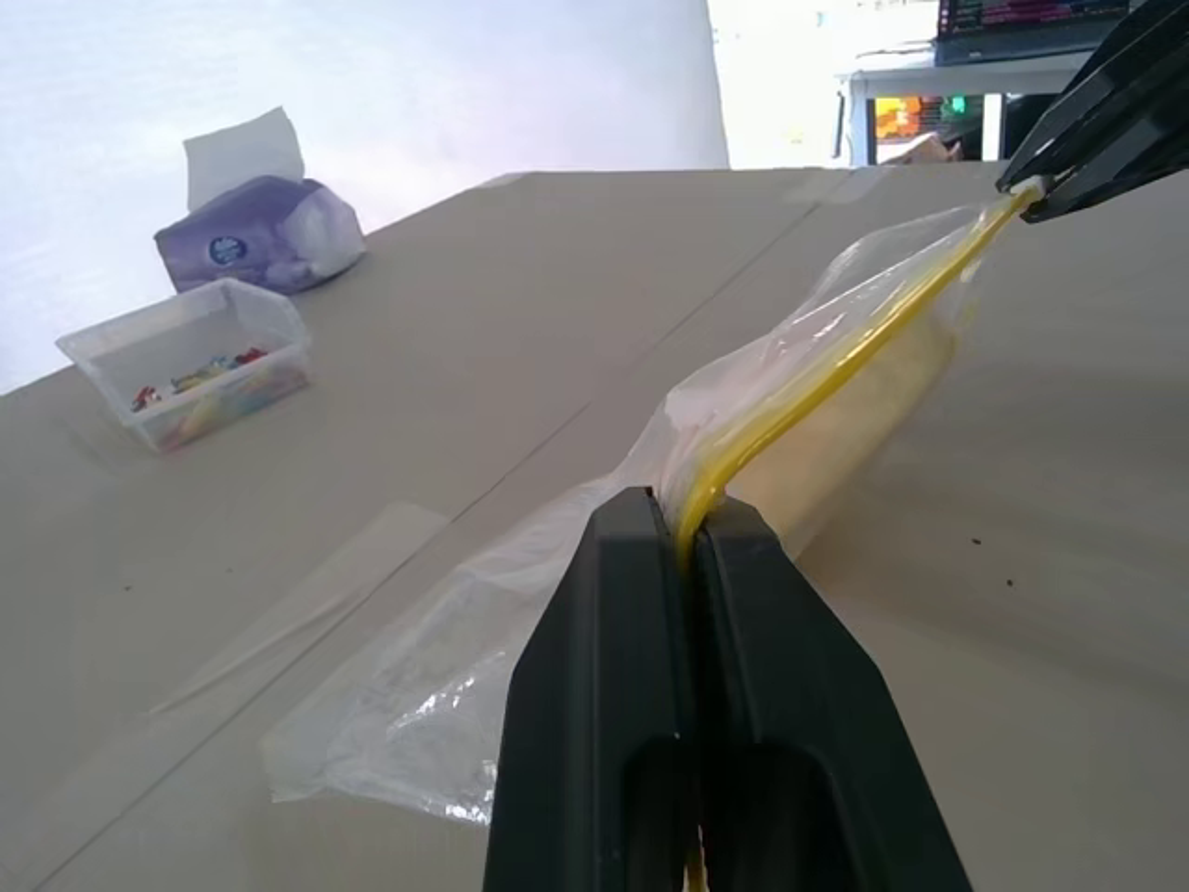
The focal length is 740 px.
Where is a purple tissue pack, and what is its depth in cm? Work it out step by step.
Position in the image: (279, 233)
Edges: (173, 283), (347, 202)
Size in pixels = sqrt((347 - 173)^2 + (283 - 202)^2) = 192 px
Actual size: about 16.7 cm
Depth = focal length * actual size / size in pixels = 740 * 16.7 / 192 = 64.4 cm
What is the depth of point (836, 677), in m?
0.063
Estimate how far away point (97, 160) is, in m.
0.734
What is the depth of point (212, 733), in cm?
23.4
